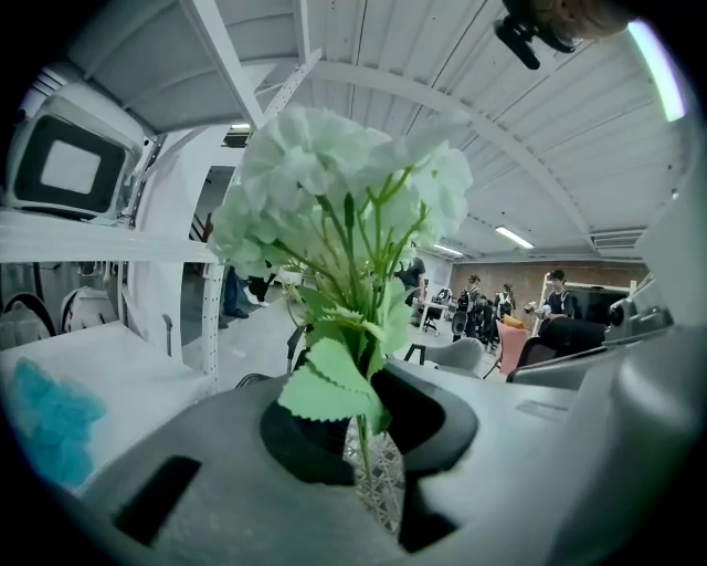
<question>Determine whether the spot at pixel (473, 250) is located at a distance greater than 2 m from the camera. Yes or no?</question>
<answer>Yes.</answer>
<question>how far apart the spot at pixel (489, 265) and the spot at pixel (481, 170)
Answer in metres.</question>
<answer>3.93 m.</answer>
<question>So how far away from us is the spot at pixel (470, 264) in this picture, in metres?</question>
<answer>5.05 m.</answer>
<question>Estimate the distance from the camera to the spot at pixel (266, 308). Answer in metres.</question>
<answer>2.42 m.</answer>
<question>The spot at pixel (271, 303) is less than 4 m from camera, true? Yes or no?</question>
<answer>Yes.</answer>
